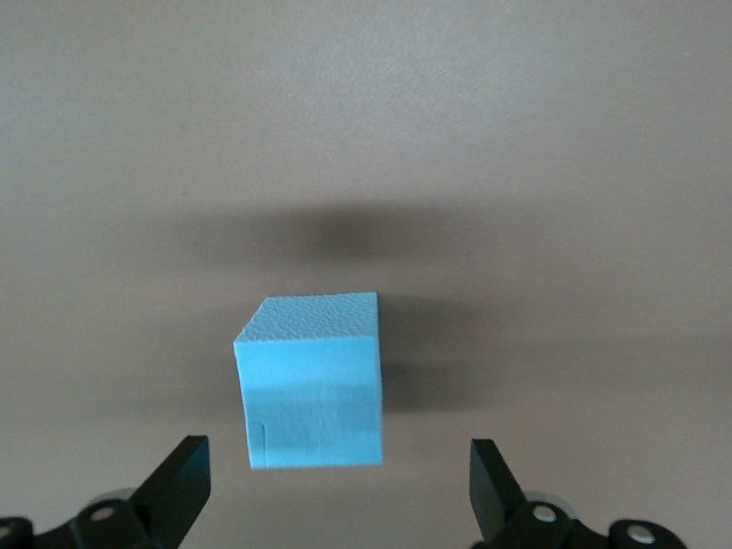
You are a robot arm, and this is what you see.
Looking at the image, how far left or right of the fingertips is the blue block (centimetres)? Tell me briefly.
Something like 1.3 centimeters left.
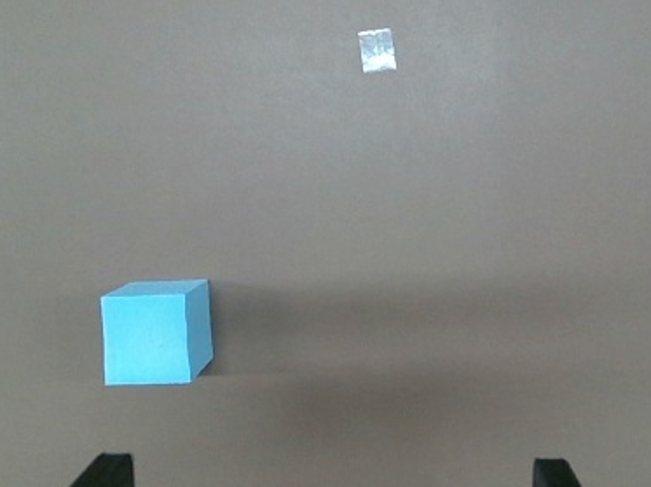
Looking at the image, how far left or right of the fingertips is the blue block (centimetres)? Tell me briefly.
Something like 13.5 centimeters left.
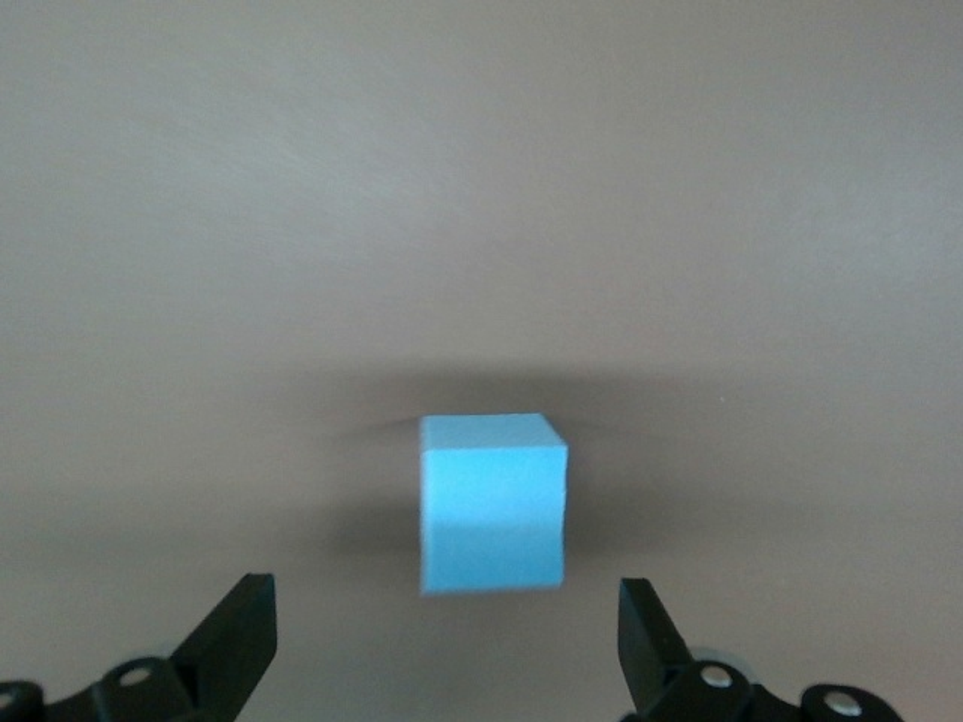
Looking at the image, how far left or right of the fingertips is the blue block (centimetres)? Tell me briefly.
Something like 1.2 centimeters right.
